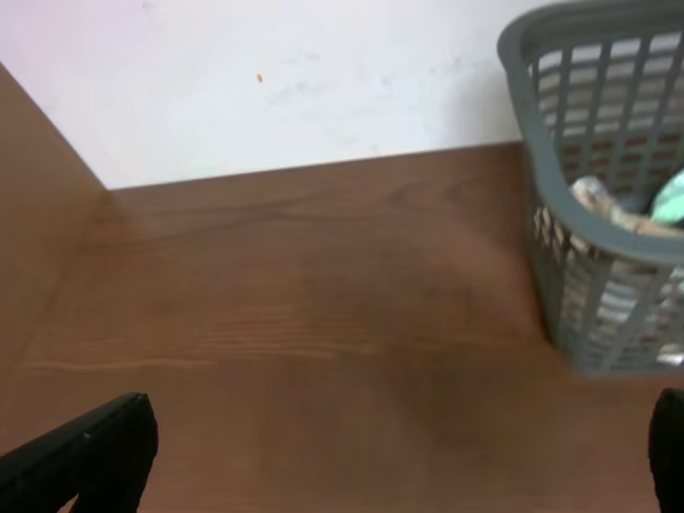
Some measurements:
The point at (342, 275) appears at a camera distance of 62.6 cm.
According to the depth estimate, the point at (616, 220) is 45.9 cm from the camera.
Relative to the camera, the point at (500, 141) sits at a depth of 71.6 cm.
